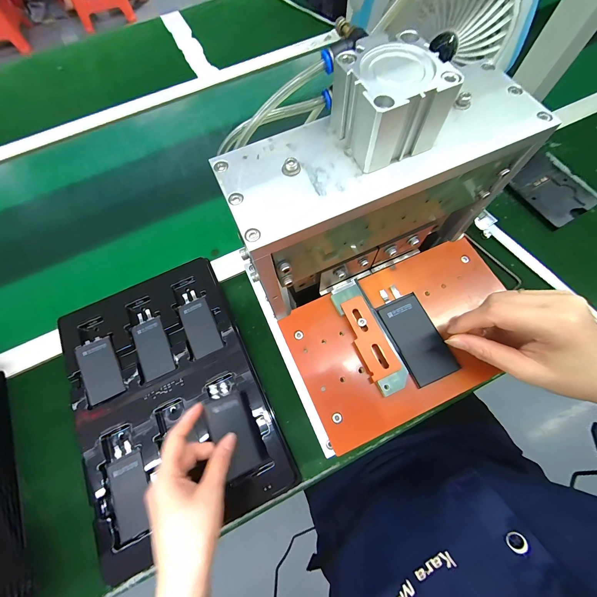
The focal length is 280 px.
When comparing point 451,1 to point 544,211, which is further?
point 544,211

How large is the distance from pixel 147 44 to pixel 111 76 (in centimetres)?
13.7

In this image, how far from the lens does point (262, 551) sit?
57.9cm

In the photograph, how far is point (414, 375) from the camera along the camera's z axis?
0.849 feet

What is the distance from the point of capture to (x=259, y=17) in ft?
2.69

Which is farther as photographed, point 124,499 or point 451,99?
point 124,499

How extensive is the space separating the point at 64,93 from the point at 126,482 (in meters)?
0.81

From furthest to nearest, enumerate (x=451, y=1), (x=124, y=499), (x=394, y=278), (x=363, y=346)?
(x=451, y=1) → (x=124, y=499) → (x=394, y=278) → (x=363, y=346)

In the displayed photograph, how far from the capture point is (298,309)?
0.29 metres

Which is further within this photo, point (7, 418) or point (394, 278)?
point (7, 418)

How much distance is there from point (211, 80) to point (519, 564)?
86.6cm

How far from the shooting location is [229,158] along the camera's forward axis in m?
0.19

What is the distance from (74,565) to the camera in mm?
310

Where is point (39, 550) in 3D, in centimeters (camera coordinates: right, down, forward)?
(-29.8, 29.0, 31.7)

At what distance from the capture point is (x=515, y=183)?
0.47 m

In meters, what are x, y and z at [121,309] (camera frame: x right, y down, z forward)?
(-0.257, 0.016, 0.400)

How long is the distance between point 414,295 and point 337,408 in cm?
13.7

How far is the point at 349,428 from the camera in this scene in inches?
9.84

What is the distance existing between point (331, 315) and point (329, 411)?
92 millimetres

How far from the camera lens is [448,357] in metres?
0.26

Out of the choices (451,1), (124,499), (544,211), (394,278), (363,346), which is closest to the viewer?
(363,346)

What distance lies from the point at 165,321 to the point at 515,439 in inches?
24.53

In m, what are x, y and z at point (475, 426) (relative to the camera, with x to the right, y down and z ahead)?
(0.294, 0.212, 0.459)
